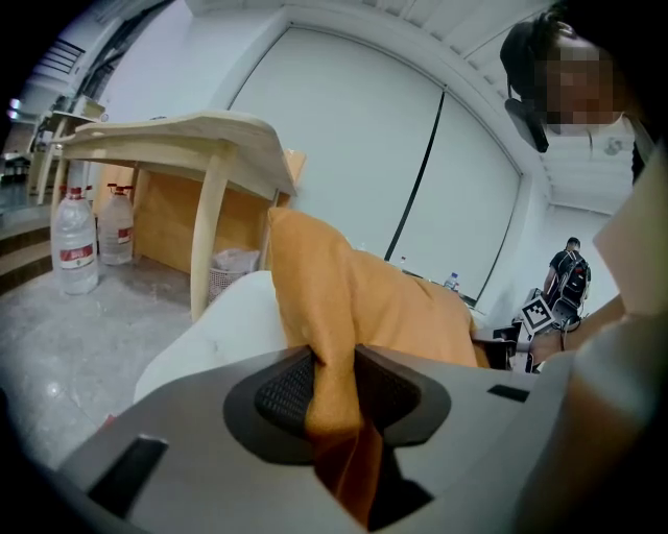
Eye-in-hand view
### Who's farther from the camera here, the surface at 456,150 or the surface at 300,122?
The surface at 456,150

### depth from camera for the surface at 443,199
~1282 mm

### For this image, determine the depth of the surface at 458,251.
~1477 mm

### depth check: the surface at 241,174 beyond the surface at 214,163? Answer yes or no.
Yes

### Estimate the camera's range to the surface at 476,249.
~1509 mm

